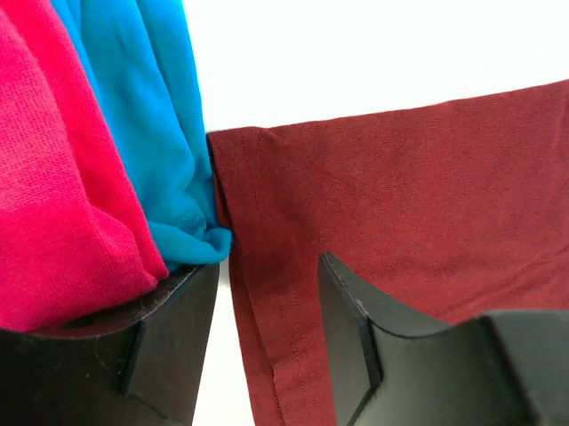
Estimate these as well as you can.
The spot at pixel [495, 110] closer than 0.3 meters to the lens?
yes
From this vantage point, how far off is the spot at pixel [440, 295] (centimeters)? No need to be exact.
19 centimeters
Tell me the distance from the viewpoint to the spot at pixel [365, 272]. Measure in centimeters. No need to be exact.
18 centimeters
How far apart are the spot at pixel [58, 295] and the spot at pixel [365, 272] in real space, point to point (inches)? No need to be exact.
5 inches
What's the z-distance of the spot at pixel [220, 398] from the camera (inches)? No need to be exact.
7 inches
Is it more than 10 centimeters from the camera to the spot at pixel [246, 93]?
yes
